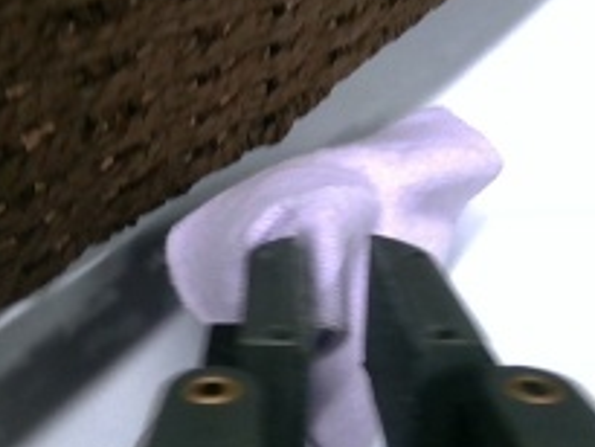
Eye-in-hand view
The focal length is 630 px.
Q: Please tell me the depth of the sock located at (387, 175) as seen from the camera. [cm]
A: 14.5 cm
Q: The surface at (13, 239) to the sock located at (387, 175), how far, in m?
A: 0.082 m
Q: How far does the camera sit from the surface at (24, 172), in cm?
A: 11.6 cm
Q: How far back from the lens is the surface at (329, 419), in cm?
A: 10.5 cm
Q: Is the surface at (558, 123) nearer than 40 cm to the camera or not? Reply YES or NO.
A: YES
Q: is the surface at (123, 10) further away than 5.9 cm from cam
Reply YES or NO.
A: YES
